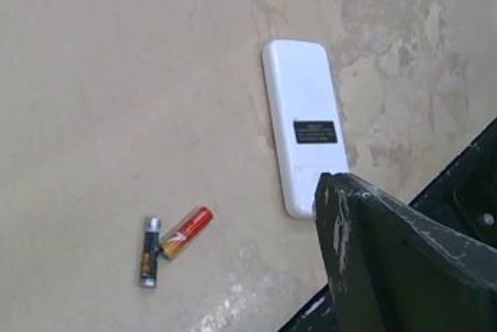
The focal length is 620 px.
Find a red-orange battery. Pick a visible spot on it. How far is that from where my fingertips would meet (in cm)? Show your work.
Where the fingertips would meet: at (141, 184), depth ≈ 14.8 cm
Red-orange battery: at (193, 224), depth ≈ 39.5 cm
Forward = object depth - fingertip depth = 39.5 - 14.8 = 24.7 cm
Right of the fingertips ≈ 2.0 cm
Down from the fingertips ≈ 6.6 cm
Straight-line distance = √(forward² + right² + down²) = √(24.7² + 2.0² + 6.6²) = 25.6 cm
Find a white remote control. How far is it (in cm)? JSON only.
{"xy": [310, 150], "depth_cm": 44.2}
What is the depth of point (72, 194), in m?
0.379
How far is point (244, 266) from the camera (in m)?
0.410
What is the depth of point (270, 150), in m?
0.451
